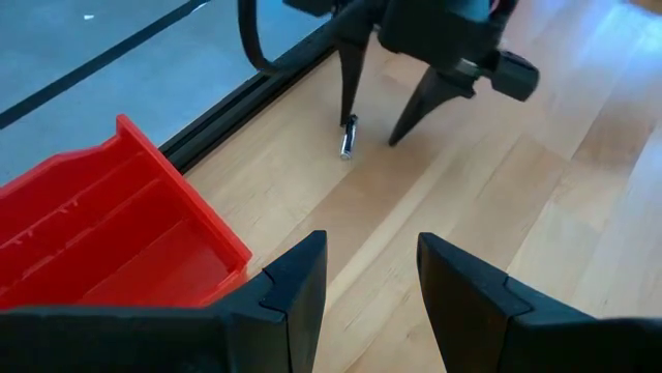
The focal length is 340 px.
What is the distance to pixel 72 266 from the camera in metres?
0.200

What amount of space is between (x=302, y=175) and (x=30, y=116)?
1551 millimetres

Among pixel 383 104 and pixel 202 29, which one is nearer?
pixel 383 104

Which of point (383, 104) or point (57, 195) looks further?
point (383, 104)

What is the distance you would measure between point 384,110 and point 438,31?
138 mm

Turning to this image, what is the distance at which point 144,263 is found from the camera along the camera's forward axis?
236mm

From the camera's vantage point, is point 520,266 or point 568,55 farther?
point 568,55

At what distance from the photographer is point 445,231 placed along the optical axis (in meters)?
0.260

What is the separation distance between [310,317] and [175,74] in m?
1.575

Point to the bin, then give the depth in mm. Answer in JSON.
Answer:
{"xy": [98, 233], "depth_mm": 199}

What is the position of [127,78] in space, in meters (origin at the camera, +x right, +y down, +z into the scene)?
(-0.862, -0.466, 1.387)

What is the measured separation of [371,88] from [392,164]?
0.085 m

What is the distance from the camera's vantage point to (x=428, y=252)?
0.301ft

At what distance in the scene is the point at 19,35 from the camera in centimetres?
147.3

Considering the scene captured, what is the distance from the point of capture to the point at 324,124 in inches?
11.81

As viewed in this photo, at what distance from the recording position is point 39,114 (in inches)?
50.75

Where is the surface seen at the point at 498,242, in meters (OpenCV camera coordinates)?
(0.127, 0.041, 0.258)

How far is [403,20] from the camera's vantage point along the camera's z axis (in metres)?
0.177
